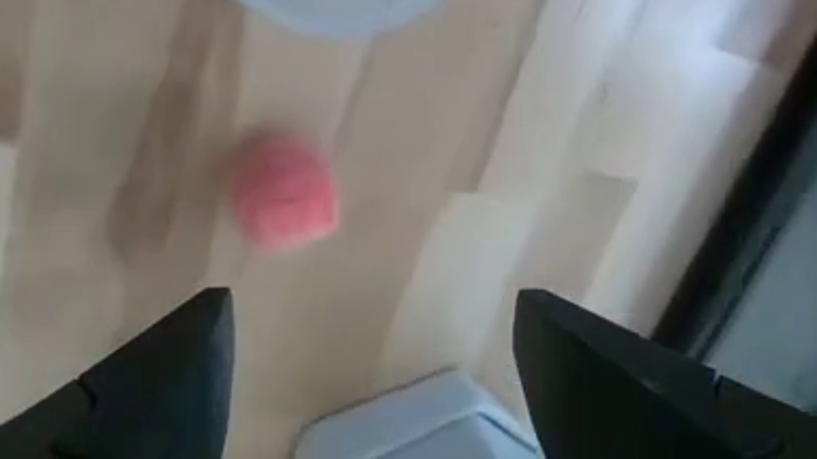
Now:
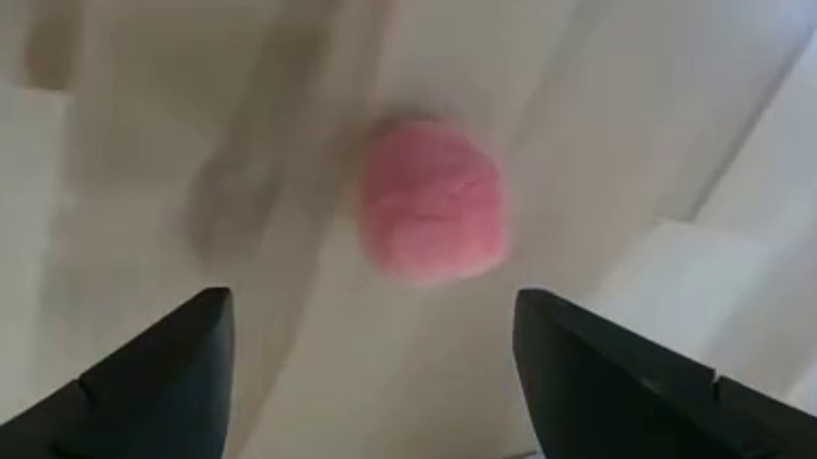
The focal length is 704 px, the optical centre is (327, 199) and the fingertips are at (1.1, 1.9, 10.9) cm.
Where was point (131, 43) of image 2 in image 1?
[60, 102]
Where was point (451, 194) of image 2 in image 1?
[297, 183]
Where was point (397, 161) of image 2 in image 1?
[258, 167]
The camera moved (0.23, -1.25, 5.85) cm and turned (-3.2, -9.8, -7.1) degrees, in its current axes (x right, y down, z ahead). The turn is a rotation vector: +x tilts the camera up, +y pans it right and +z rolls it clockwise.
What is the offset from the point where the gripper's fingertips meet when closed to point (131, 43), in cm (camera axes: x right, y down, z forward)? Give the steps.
Same point in image 1: (60, 102)
Lens distortion: small
Without the rotation = (60, 102) rotated by (3.2, 9.8, 7.1) degrees = (204, 43)
Parallax in x = 204 − 131 = 73 px
Pixels from centre = 204 − 327 = -123 px
Depth = (focal length × move right − pixels from centre × move ahead) / parallax = (704 × 0.23 − (-123) × 5.85) / 73 = (161.92 − (-719.55)) / 73 = 881.47 / 73 = 12.1 cm
Right of the camera = (x − centre x) × depth / focal length = (131 − 327) × 12.1 / 704 = -3.4 cm
Down from the camera = (y − centre y) × depth / focal length = (43 − 199) × 12.1 / 704 = -2.7 cm
From the fingertips = (right, down, depth) − fingertips = (-3.4, -2.7, 12.1) − (1.1, 1.9, 10.9) = (-4.5, -4.6, 1.2) cm
Between the fingers? no
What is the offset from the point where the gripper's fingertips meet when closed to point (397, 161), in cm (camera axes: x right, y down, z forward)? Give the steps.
Same point in image 1: (258, 167)
Lens distortion: small
Without the rotation = (258, 167) rotated by (3.2, 9.8, 7.1) degrees = (385, 127)
Parallax in y = 127 − 161 = -34 px
Pixels from centre = 127 − 199 = -72 px
Depth = (focal length × move down − pixels from centre × move ahead) / parallax = (704 × (-1.25) − (-72) × 5.85) / (-34) = (-880 − (-421.2)) / (-34) = -458.8 / (-34) = 13.5 cm
Right of the camera = (x − centre x) × depth / focal length = (397 − 327) × 13.5 / 704 = 1.3 cm
Down from the camera = (y − centre y) × depth / focal length = (161 − 199) × 13.5 / 704 = -0.7 cm
From the fingertips = (right, down, depth) − fingertips = (1.3, -0.7, 13.5) − (1.1, 1.9, 10.9) = (0.2, -2.6, 2.6) cm
Between the fingers? no
